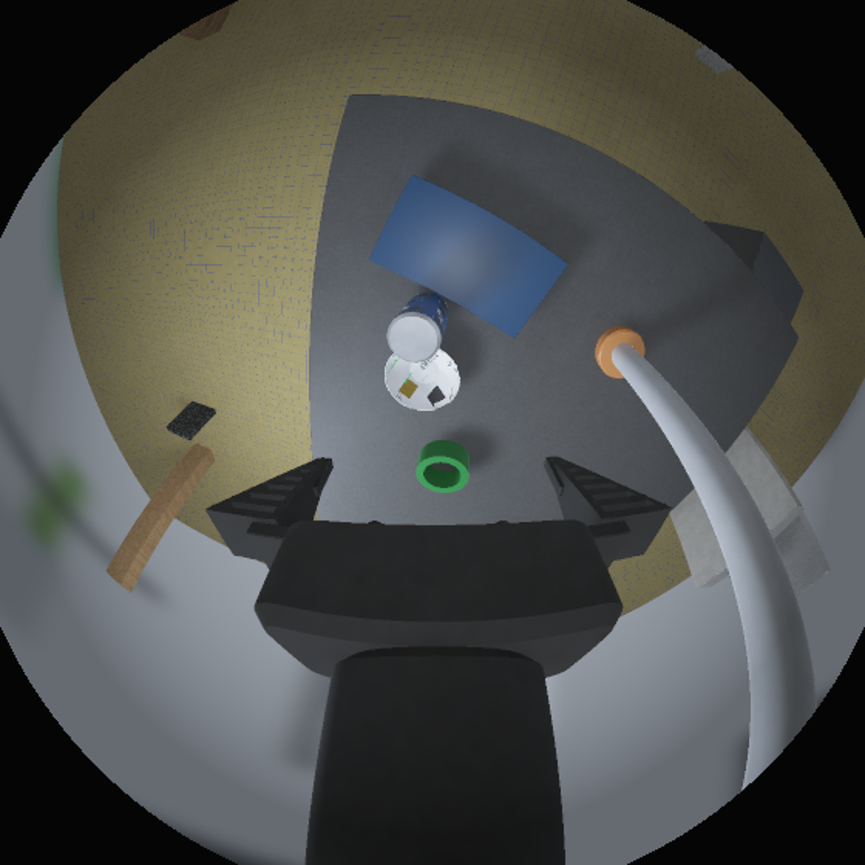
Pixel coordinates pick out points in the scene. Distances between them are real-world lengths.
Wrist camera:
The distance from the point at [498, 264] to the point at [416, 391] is 25.7 centimeters.
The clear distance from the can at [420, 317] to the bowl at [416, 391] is 0.8 centimeters.
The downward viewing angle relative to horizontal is 50 degrees.
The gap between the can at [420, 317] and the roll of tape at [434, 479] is 22.5 centimeters.
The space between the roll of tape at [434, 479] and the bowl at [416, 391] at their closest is 9.5 centimeters.
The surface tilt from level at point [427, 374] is 1 degree.
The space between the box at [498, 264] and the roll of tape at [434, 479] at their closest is 25.3 centimeters.
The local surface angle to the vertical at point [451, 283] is 90 degrees.
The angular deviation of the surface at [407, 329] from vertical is 90 degrees.
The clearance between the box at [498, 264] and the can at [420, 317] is 1.1 centimeters.
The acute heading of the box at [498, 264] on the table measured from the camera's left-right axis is 28 degrees.
